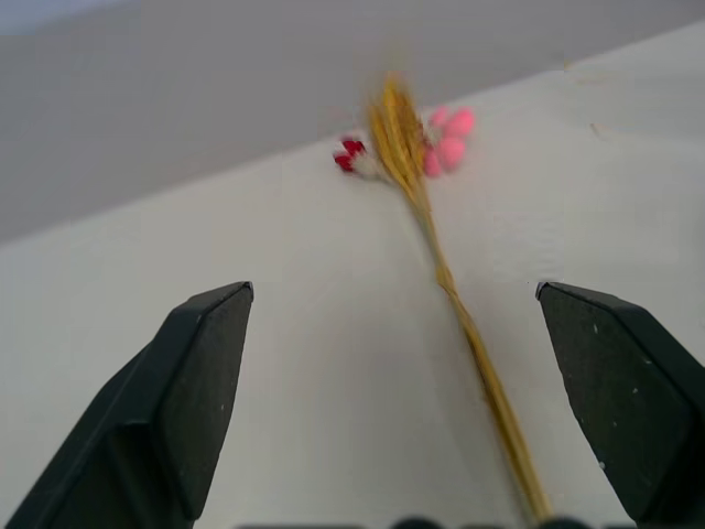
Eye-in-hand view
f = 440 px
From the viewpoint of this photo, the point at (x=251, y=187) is 30 centimeters away.
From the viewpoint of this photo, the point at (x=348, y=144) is 29 centimeters away.
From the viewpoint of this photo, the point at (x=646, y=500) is 7 centimeters away.
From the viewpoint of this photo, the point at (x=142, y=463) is 6 centimeters away.
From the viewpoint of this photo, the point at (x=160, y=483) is 6 centimeters away.
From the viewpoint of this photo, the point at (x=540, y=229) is 24 centimeters away.
